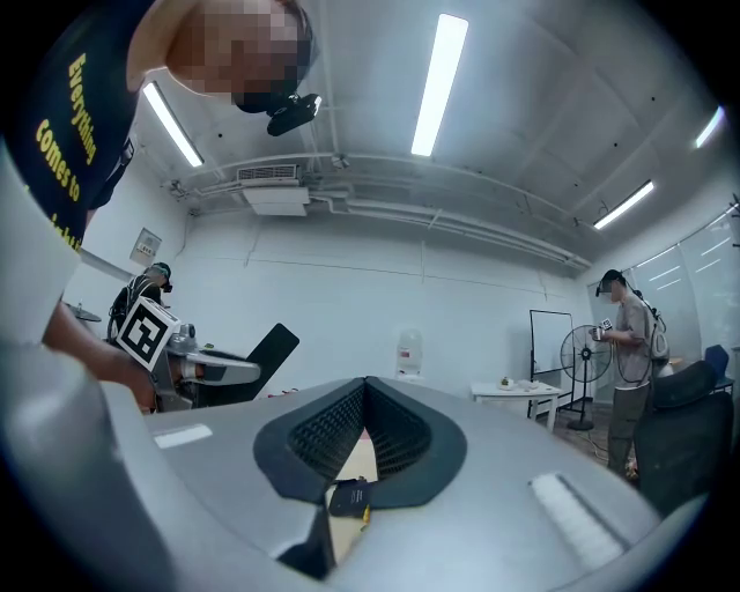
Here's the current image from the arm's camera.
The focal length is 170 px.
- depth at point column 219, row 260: 7.5 feet
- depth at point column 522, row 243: 7.1 feet
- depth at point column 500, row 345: 7.0 feet
